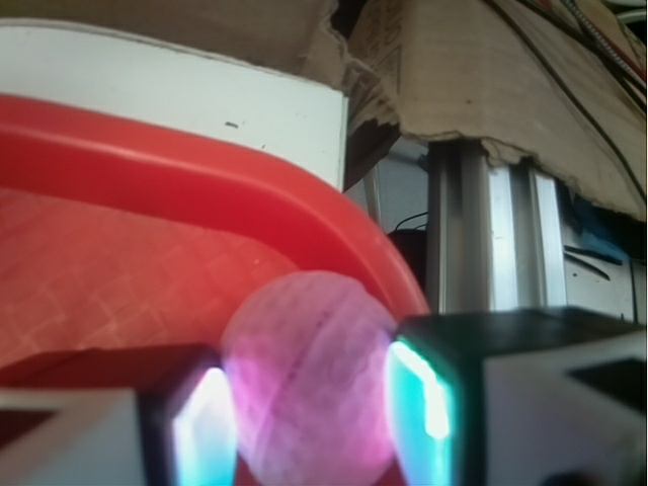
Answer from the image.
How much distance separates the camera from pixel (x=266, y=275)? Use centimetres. about 8.9cm
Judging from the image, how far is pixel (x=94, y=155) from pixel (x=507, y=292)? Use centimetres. about 10.7cm
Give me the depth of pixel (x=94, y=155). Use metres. about 0.072m
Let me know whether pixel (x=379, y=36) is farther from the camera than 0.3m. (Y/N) N
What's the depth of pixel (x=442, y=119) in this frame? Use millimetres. about 100mm
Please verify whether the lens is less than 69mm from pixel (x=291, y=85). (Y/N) N
